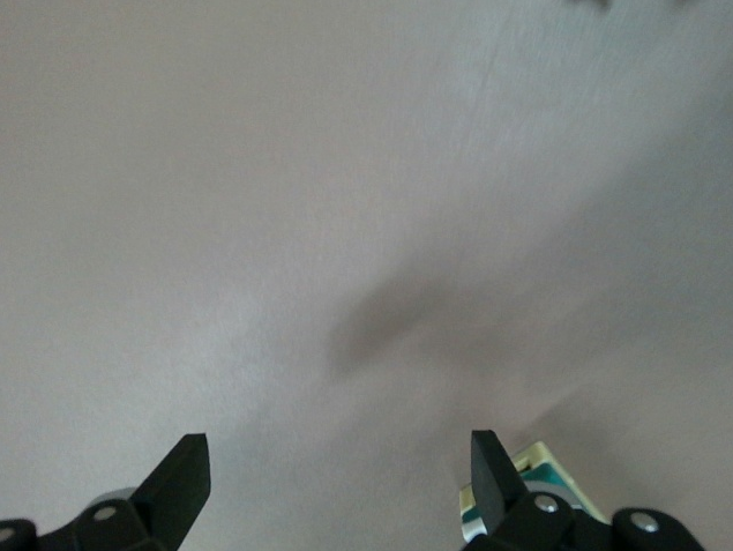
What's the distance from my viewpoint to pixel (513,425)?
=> About 19.1cm.
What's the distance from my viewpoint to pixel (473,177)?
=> About 18.0cm.
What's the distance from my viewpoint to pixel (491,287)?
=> About 18.5cm.
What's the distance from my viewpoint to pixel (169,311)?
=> About 21.4cm.
